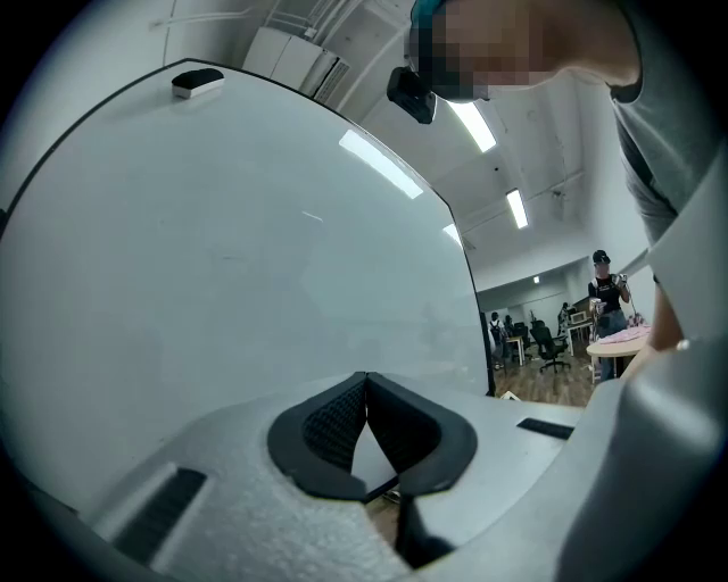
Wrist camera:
Relative to the camera, the surface at [282, 326] sits at a depth of 170 mm.
The segment joining the surface at [358, 139] and the surface at [490, 366] has a length of 908 mm.
From the lens, the surface at [358, 139] is about 404 mm away.
